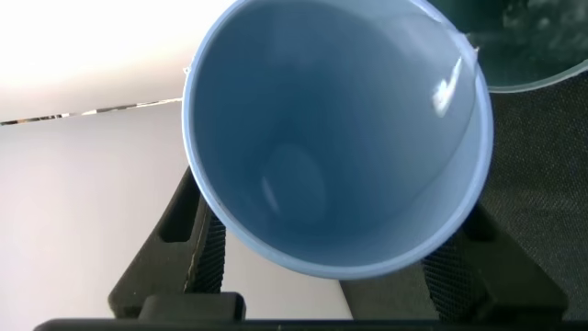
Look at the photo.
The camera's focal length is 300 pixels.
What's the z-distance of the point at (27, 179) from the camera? I'd say 39.0 centimetres.
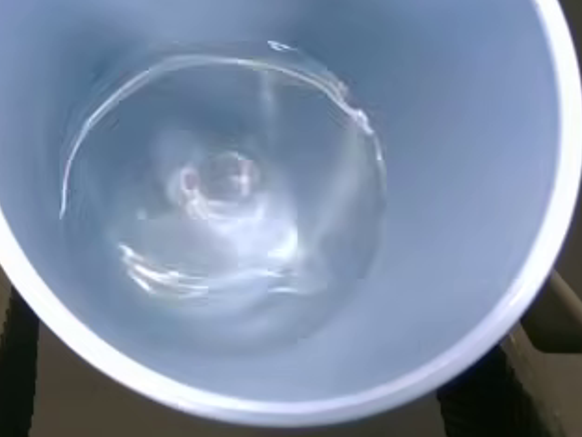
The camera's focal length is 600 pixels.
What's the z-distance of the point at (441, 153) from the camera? I'd say 10.4 centimetres.
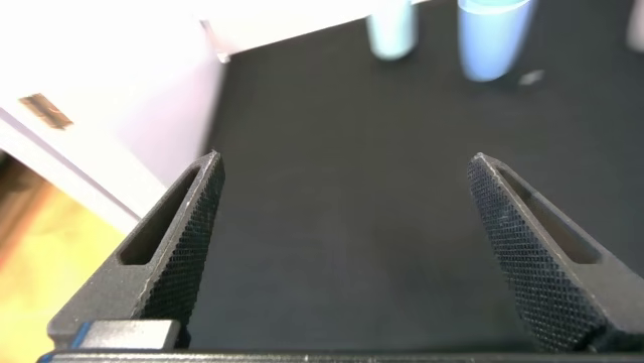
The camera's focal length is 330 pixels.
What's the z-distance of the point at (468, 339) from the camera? I'd say 26.6 centimetres.
